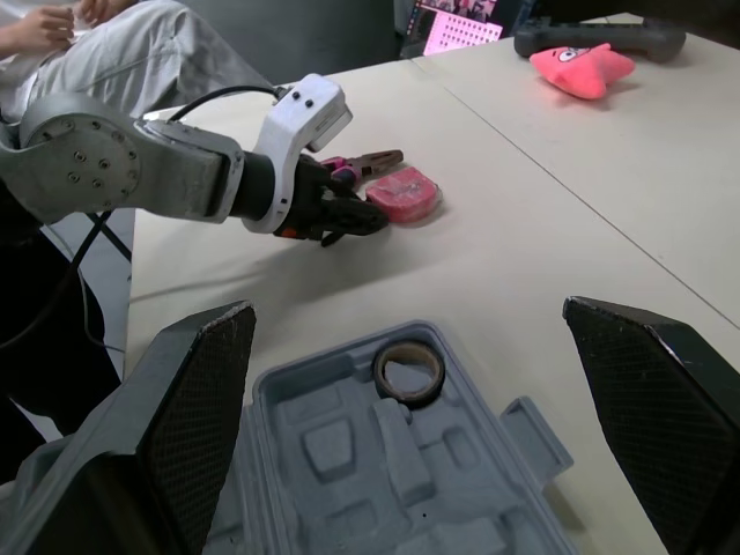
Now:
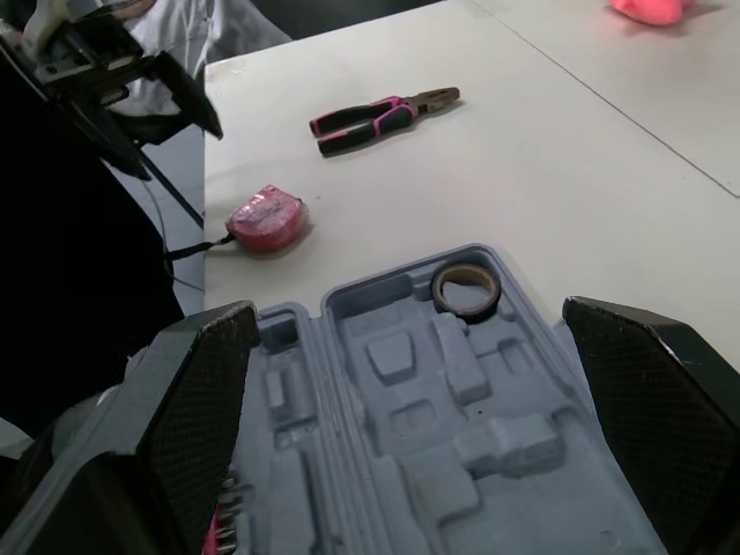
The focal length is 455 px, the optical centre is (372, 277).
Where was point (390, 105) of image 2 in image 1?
[334, 166]
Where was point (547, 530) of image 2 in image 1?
out of view
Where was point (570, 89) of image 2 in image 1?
[510, 156]
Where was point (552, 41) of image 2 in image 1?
[491, 107]
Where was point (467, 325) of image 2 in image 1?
[410, 412]
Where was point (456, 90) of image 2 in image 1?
[399, 153]
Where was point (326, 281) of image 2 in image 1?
[260, 364]
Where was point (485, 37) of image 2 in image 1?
[428, 100]
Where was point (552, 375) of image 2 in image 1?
[499, 469]
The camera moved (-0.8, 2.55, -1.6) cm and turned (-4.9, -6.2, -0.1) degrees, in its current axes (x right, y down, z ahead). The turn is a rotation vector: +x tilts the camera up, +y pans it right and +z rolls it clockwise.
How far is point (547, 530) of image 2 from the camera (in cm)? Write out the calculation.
In image 1: out of view, so can't triangulate
Estimated depth ≈ 20.2 cm
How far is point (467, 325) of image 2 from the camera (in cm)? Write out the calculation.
In image 1: (410, 412)
Lens distortion: small
With the camera's turn undone = (410, 412) rotated by (4.9, 6.2, 0.1) degrees = (459, 372)
Parallax in y = 372 − 325 = 47 px
Pixels from centre = 372 − 277 = 95 px
Depth = (focal length × move down − pixels from centre × move ahead) / parallax = (455 × 2.55 − 95 × (-1.6)) / 47 = (1160.25 − (-152)) / 47 = 1312.25 / 47 = 27.9 cm
